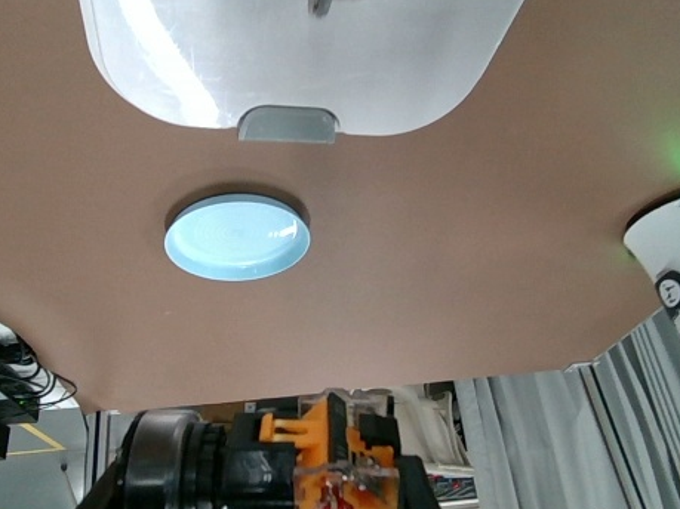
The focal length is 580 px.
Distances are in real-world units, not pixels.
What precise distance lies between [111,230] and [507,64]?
1.577ft

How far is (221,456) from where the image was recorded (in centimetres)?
13.3

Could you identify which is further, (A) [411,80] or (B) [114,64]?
(A) [411,80]

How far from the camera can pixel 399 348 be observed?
115.4cm

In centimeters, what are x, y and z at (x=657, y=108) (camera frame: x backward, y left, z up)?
(-65.2, -34.7, 16.0)

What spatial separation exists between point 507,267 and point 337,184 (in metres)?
0.375

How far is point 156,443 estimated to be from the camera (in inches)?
5.15

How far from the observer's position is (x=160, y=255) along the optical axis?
2.458 ft

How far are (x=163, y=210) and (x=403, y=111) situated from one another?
0.388 metres

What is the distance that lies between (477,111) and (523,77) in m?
0.055

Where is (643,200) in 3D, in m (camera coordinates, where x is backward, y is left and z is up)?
(-0.811, -0.414, 0.074)

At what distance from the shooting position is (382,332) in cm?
107.5

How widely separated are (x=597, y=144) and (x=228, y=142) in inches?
16.78

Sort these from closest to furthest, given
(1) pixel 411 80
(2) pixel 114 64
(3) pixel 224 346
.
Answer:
1. (2) pixel 114 64
2. (1) pixel 411 80
3. (3) pixel 224 346

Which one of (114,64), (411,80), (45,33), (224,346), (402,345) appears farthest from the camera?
(402,345)

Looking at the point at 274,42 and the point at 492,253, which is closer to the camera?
the point at 274,42

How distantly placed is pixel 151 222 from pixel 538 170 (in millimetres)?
475

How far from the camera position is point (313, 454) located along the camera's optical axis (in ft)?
0.426

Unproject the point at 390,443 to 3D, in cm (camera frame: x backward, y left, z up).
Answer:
(-13.4, -1.2, -4.4)

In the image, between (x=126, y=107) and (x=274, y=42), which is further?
(x=126, y=107)

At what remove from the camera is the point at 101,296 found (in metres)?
0.817

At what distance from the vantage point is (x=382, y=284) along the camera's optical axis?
91.1cm

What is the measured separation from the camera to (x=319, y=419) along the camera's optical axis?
0.138 meters
